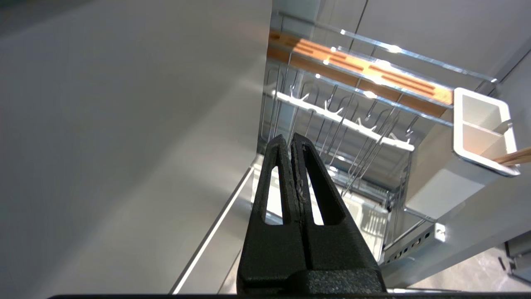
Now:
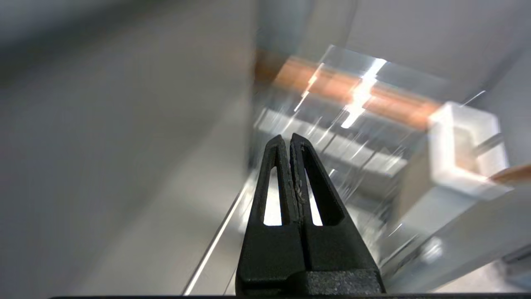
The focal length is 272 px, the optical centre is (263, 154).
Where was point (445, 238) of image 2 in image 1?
[450, 223]
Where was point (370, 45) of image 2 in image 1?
[382, 31]
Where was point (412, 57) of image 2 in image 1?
[424, 43]
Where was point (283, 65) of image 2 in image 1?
[293, 49]
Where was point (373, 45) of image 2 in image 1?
[385, 31]
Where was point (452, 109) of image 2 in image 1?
[463, 95]
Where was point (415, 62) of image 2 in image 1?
[426, 48]
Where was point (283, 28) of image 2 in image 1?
[295, 12]
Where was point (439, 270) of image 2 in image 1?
[442, 255]
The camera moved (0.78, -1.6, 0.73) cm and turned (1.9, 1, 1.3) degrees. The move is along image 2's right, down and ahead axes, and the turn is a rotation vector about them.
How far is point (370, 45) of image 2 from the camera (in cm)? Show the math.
Same point in image 1: (382, 31)
Lens distortion: small
Without the rotation = (382, 31) rotated by (-1.9, -1, -1.3) degrees = (372, 40)
Disparity in y = 40 - 45 = -5 px, too small to triangulate
Depth by eye ≈ 57.1 cm
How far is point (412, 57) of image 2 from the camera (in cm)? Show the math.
Same point in image 1: (424, 43)
Lens distortion: small
Without the rotation = (424, 43) rotated by (-1.9, -1, -1.3) degrees = (413, 51)
Disparity in y = 51 - 57 = -6 px, too small to triangulate
Depth by eye ≈ 55.8 cm
